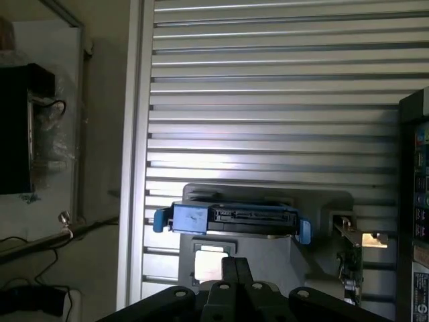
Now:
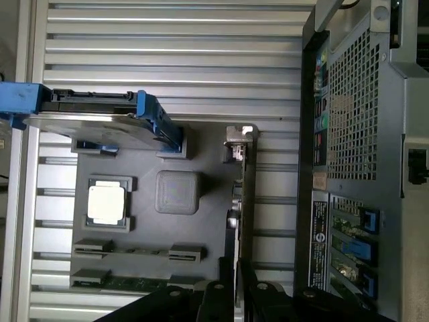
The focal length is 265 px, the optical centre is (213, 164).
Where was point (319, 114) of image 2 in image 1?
[421, 190]
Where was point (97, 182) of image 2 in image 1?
[202, 247]
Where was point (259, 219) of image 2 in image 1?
hidden
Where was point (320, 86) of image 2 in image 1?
[422, 163]
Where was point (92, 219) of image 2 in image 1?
[198, 281]
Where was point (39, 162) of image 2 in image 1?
[145, 223]
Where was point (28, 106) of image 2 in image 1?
[200, 229]
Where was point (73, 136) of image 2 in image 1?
hidden
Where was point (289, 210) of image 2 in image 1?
[386, 276]
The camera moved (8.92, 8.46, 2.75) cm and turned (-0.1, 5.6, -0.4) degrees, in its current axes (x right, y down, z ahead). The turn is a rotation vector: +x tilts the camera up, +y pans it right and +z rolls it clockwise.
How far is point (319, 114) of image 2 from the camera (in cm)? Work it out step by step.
Match in image 1: (421, 190)
Lens distortion: small
With the camera's turn undone = (421, 190) rotated by (0.1, -5.6, 0.4) degrees = (382, 189)
Shift in y = 189 − 114 = 75 px
Pixels from centre = 189 − 164 = 25 px
Depth = (focal length × move down − pixels from centre × move ahead) / shift = (265 × 8.46 − 25 × 2.75) / 75 = (2241.9 − 68.75) / 75 = 2173.15 / 75 = 29.0 cm
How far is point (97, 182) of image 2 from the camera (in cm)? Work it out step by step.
Match in image 1: (202, 247)
Lens distortion: small
With the camera's turn undone = (202, 247) rotated by (0.1, -5.6, 0.4) degrees = (175, 247)
Shift in x = 175 − 97 = 78 px
Pixels from centre = 175 − 213 = -38 px
Depth = (focal length × move right − pixels from centre × move ahead) / shift = (265 × 8.92 − (-38) × 2.75) / 78 = (2363.8 − (-104.5)) / 78 = 2468.3 / 78 = 31.6 cm
